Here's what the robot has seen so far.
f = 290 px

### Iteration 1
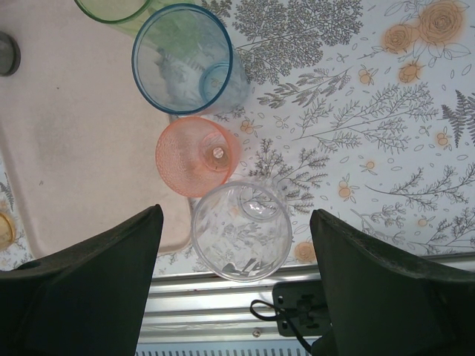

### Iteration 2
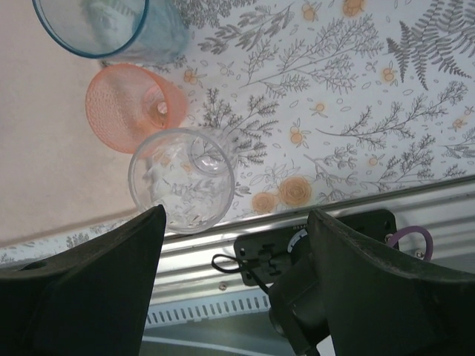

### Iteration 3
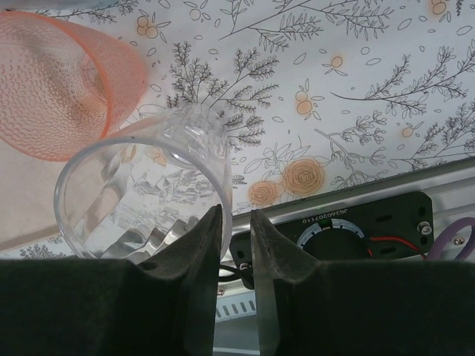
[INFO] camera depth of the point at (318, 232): 0.281 m
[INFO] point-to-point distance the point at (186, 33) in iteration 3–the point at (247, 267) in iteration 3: 0.232 m
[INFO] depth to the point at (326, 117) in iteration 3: 0.250 m
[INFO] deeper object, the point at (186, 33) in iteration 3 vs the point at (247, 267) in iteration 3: The point at (247, 267) in iteration 3
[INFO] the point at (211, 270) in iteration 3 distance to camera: 0.116 m
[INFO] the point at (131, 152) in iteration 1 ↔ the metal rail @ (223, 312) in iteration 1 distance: 0.253 m
